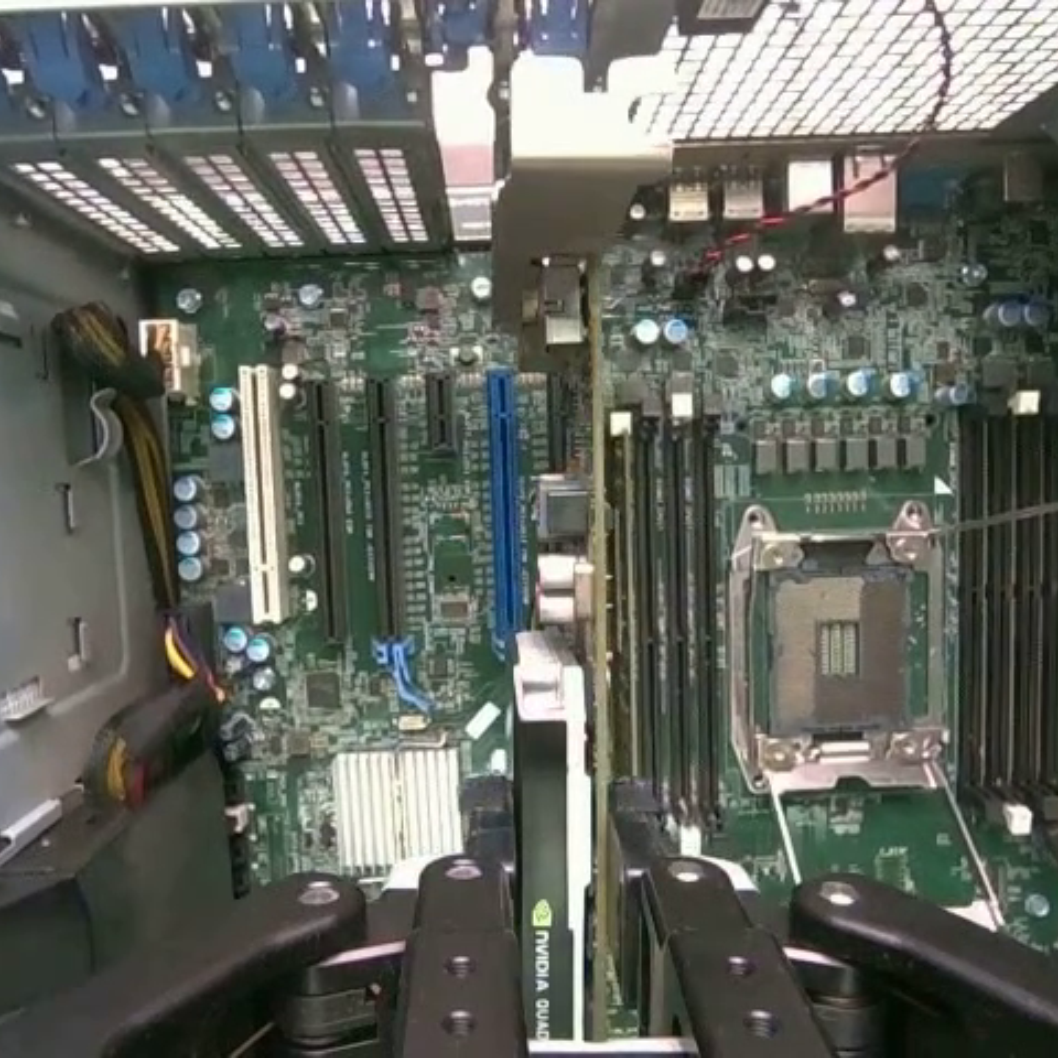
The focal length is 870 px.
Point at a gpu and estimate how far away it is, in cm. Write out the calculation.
Location: (554, 880)
Edges: (519, 835), (591, 835)
Size in pixels = 591 - 519 = 72 px
Physical size ~ 1.1 cm
Depth = focal length * physical size / size in pixels = 870 * 1.1 / 72 = 13.3 cm
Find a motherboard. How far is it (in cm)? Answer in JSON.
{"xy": [435, 549], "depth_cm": 30.4}
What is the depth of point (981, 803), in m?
0.299
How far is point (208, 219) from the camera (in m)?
0.252
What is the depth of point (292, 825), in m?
0.311
